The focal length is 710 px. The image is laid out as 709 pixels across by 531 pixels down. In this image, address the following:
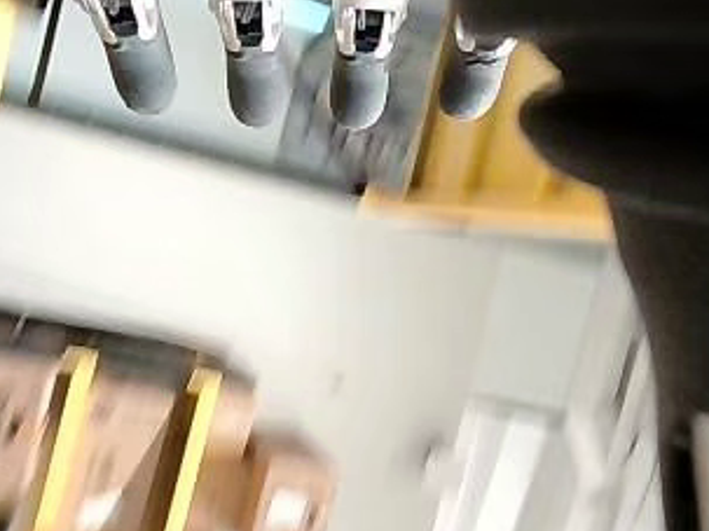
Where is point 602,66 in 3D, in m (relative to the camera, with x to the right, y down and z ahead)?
(0.021, -0.017, 0.058)

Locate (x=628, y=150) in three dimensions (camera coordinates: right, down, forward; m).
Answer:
(0.023, -0.009, 0.058)

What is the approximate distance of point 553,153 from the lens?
0.218ft

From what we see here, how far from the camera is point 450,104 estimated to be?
0.16 metres

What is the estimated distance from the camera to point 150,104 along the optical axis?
0.547ft

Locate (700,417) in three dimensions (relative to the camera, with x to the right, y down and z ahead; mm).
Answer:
(33, 14, 69)

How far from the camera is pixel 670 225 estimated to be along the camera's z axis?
0.199 ft

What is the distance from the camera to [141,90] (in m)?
0.16

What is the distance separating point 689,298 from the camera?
63 millimetres

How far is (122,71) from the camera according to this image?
153mm

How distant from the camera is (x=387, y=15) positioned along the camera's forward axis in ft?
0.47

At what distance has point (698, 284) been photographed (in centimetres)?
6.2
